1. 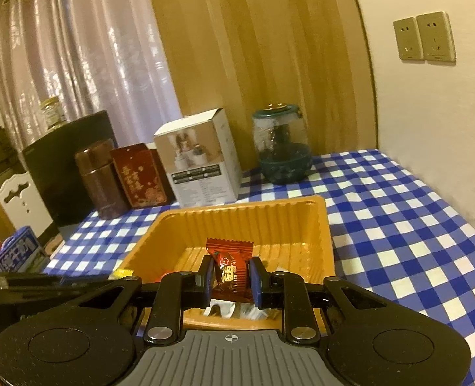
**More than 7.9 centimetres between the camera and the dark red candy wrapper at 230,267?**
Yes.

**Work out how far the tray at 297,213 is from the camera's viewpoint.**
I'd say 34.5 centimetres.

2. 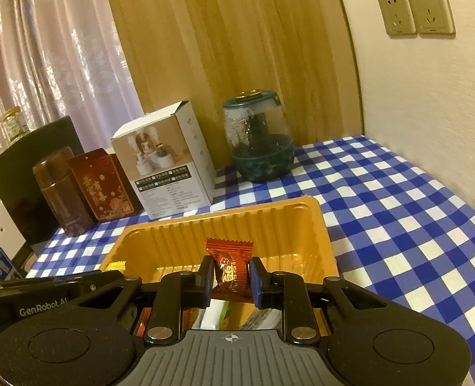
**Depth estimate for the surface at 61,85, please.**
Close to 112.4 centimetres.

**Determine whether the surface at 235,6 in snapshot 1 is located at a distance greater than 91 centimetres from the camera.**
No.

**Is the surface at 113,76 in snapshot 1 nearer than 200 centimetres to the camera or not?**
Yes.

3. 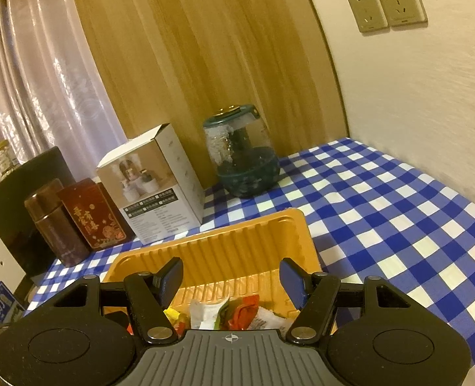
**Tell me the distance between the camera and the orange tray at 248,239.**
The depth is 28.6 centimetres.

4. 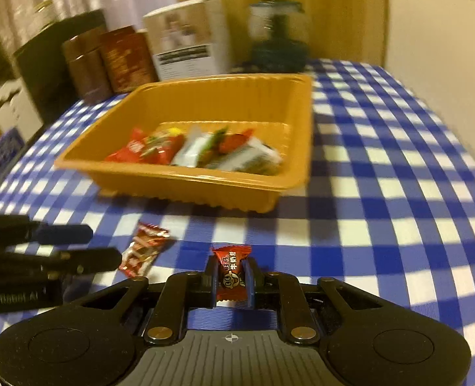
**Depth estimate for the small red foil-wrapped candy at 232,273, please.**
It's roughly 13.0 centimetres from the lens.

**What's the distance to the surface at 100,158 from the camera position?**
28.1 centimetres from the camera.

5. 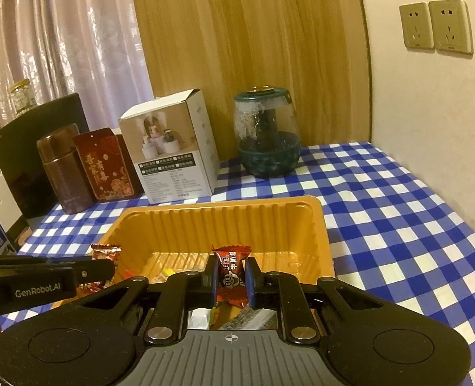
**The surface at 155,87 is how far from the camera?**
Close to 47.9 centimetres.

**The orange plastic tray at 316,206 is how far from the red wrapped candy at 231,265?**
My estimate is 16.1 centimetres.

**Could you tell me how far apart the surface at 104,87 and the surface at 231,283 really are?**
Around 150.7 centimetres.

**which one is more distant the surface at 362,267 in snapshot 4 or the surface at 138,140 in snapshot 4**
I think the surface at 138,140 in snapshot 4.

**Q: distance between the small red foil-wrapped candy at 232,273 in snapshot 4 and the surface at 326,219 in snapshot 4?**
My estimate is 11.3 centimetres.

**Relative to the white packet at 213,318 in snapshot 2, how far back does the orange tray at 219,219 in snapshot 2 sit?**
About 8.2 centimetres.

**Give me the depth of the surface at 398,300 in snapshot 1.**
Maybe 22.0 centimetres.

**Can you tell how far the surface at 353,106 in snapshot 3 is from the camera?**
50.4 centimetres, roughly.

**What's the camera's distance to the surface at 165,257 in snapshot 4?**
19.8 centimetres, roughly.

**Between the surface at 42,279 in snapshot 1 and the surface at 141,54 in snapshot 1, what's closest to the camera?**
The closer one is the surface at 42,279 in snapshot 1.

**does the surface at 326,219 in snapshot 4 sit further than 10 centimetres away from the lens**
Yes.

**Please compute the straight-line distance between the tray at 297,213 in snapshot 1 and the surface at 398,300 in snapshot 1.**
18.6 centimetres

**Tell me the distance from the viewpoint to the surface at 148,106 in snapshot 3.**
47.9 centimetres or so.

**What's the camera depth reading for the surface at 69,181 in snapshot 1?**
Looks like 76.0 centimetres.

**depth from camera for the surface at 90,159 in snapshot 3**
Estimated at 130.6 centimetres.

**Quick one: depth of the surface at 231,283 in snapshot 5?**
I'd estimate 12.7 centimetres.

